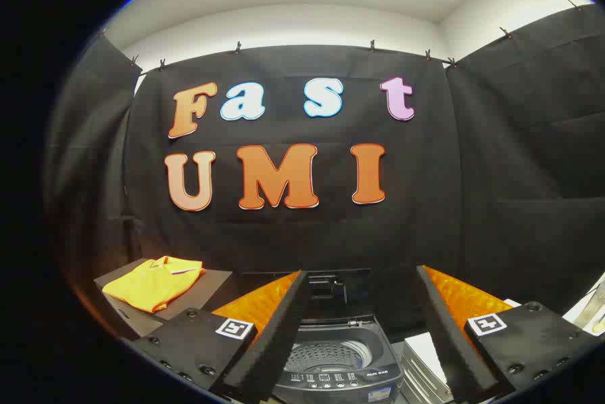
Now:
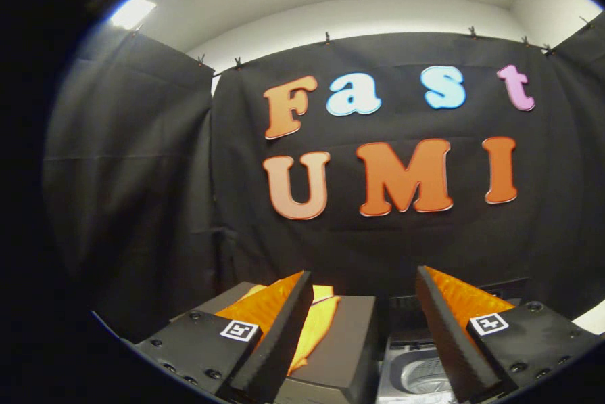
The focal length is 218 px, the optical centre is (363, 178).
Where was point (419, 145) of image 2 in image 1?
[290, 149]
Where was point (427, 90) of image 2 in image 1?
[307, 99]
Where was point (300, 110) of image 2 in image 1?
[199, 113]
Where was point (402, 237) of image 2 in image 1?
[276, 229]
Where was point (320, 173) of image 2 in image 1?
[207, 170]
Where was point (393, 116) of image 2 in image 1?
[273, 122]
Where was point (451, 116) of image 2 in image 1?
[324, 124]
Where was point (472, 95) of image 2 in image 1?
[349, 105]
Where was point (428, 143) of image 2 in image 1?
[298, 147]
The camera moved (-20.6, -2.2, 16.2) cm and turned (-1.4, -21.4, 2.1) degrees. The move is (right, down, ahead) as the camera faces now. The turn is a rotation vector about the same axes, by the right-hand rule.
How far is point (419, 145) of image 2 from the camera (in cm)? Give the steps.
Match in image 1: (290, 149)
Lens distortion: too large to triangulate
Estimated depth ≈ 85.8 cm
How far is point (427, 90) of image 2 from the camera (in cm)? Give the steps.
Match in image 1: (307, 99)
Lens distortion: too large to triangulate
Estimated depth ≈ 88.1 cm
